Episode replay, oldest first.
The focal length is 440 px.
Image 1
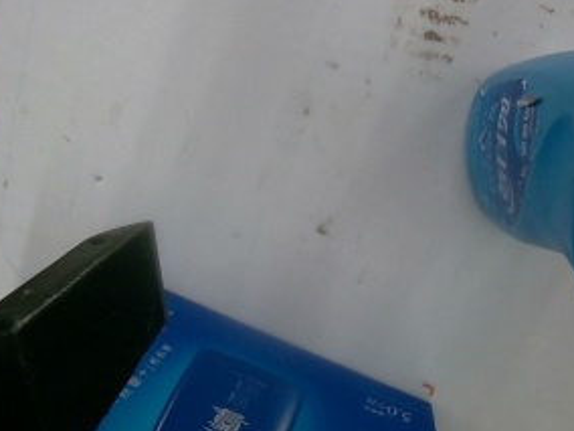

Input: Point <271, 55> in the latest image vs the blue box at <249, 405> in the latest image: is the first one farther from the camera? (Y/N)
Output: Y
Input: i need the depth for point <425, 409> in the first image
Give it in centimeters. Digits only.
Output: 28.9
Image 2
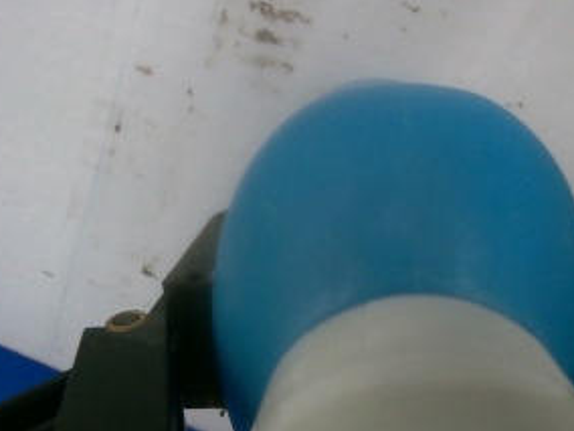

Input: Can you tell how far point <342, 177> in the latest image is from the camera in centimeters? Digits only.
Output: 7.3
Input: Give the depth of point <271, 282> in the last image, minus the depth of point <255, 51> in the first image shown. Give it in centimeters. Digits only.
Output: -20.1
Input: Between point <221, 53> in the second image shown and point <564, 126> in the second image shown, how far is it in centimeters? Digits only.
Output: 16.3
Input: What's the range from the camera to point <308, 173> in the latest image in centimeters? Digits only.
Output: 7.6
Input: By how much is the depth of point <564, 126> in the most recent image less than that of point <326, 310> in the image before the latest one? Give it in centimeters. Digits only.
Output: 11.0
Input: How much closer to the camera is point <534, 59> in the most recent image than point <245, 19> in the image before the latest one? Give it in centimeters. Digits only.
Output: 8.6
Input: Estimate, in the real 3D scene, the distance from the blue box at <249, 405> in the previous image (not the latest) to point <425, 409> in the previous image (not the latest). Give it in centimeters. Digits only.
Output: 13.0
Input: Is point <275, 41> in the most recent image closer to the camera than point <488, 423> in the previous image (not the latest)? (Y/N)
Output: Y
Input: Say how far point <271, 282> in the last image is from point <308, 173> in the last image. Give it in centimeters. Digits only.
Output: 2.0
